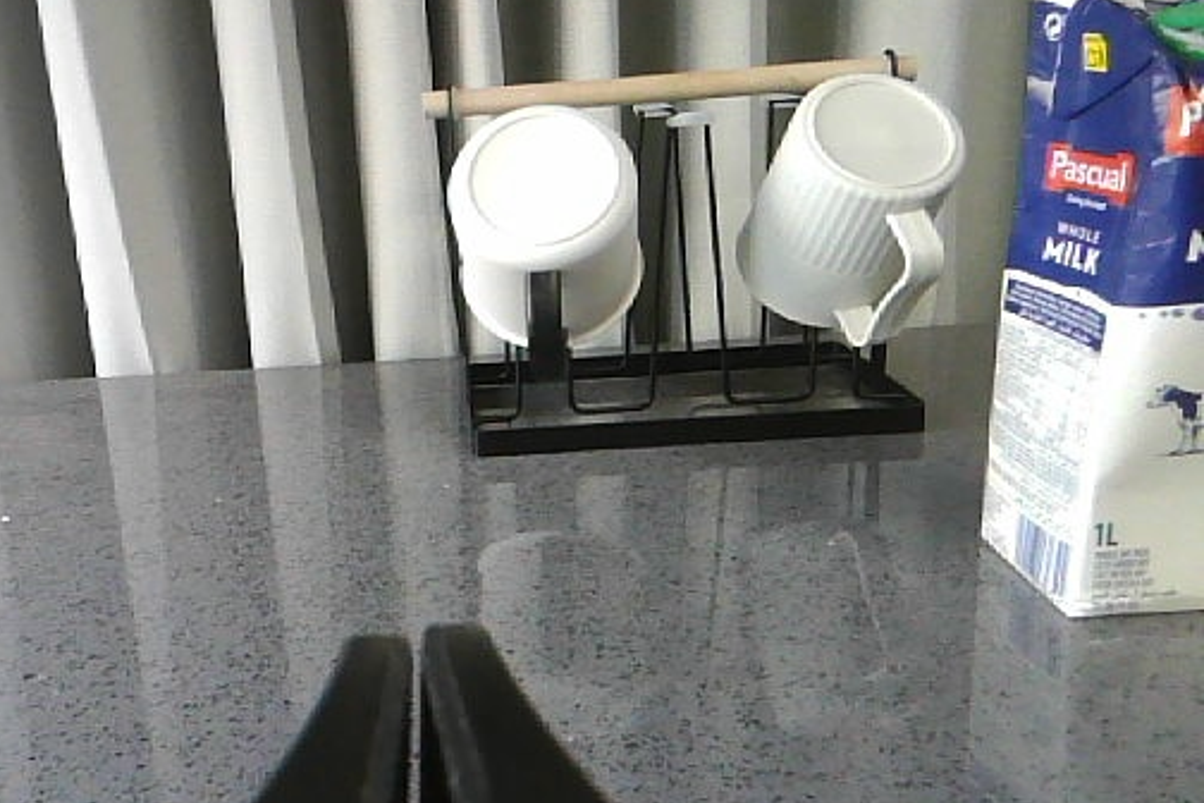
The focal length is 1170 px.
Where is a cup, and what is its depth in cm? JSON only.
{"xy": [839, 249], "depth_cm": 53.7}
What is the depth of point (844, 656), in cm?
38.8
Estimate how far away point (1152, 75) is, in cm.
35.6
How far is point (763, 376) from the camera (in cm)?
66.6
